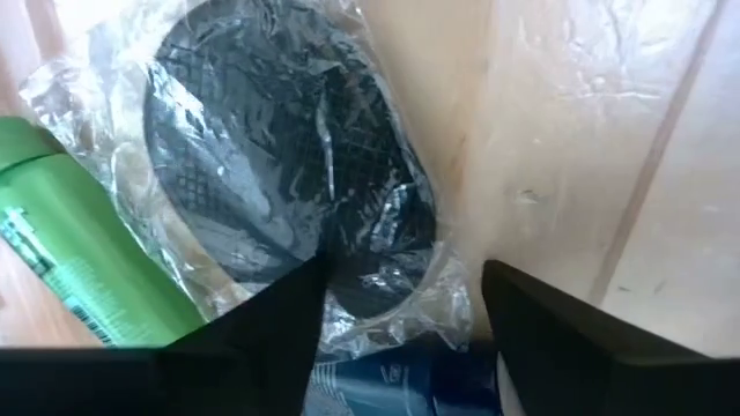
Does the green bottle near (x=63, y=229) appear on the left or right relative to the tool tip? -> Should be left.
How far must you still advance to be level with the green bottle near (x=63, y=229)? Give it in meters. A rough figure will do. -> 0.01 m in the pointing direction.
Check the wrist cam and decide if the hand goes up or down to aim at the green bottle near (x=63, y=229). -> It's up.
